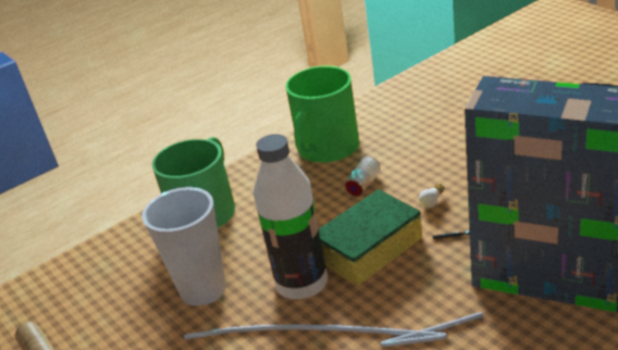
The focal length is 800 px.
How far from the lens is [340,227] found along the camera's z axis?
0.849 m

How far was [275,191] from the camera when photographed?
2.476 ft

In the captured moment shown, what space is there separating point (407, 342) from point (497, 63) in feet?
1.856

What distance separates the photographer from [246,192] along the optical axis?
997 millimetres

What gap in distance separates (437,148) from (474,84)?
0.169 meters

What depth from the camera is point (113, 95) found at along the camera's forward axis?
2621 mm

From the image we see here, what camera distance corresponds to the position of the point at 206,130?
234.9 centimetres

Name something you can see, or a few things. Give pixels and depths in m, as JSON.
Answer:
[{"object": "battery", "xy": [362, 176], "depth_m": 0.947}, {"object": "box", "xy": [564, 189], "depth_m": 0.686}, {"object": "bottle", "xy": [288, 221], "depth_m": 0.768}, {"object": "bulb", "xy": [431, 196], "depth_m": 0.903}]

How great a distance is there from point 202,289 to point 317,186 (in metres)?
0.223

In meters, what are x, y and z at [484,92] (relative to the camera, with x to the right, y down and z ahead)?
(0.154, -0.072, 0.699)

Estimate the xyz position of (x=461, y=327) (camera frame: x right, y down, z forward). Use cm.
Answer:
(14.6, 14.7, 75.6)

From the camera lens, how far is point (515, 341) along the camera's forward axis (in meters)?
0.731

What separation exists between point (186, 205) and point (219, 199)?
0.324ft

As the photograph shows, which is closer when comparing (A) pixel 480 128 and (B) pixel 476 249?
(A) pixel 480 128

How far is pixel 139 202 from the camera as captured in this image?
2.098 metres

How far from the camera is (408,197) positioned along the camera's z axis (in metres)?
0.939
